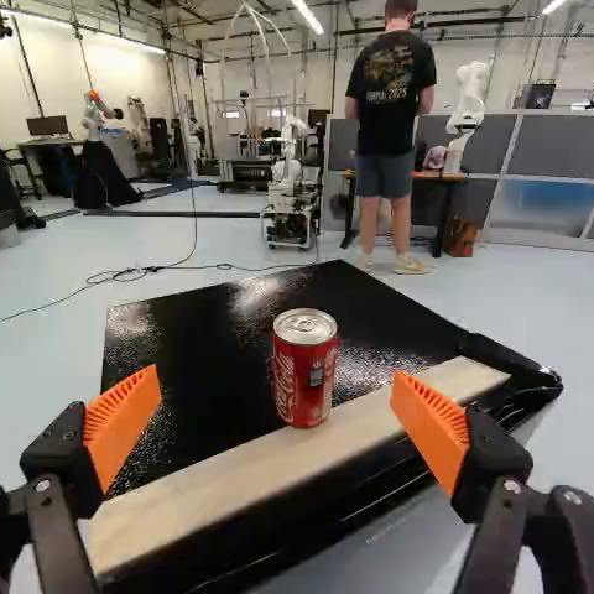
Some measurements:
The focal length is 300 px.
Would the red can @ (303, 371) lead if the red can @ (303, 371) and the person @ (387, 111) got reeled in toward the camera together?
[A] no
[B] yes
B
Splitting the image down the middle and listing items per half, on which half's list, left or right, does the black fridge @ (204, 342) not appear?
[A] right
[B] left
A
Which would a tape measure from the camera show a smaller reading for, the person @ (387, 111) or the red can @ (303, 371)?
[A] the person
[B] the red can
B
